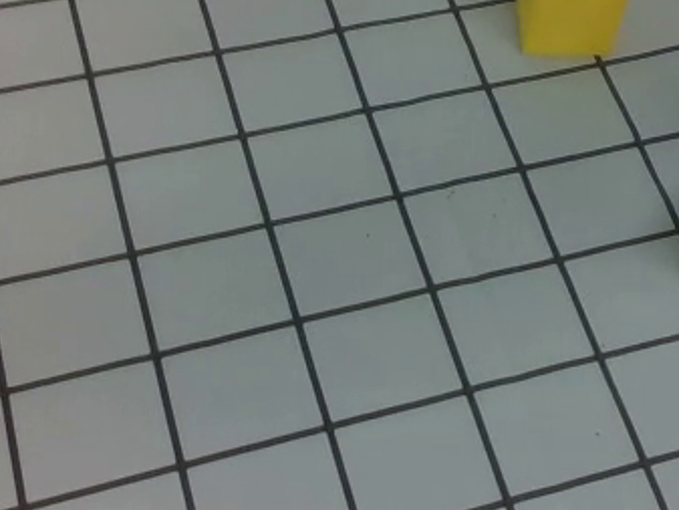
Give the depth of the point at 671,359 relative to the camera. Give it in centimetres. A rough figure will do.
43 cm
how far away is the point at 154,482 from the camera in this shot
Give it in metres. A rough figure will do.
0.40 m
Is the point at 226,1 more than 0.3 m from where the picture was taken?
yes
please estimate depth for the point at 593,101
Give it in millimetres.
495 mm
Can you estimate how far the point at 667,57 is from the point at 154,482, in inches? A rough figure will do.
11 in
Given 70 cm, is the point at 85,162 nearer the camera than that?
yes
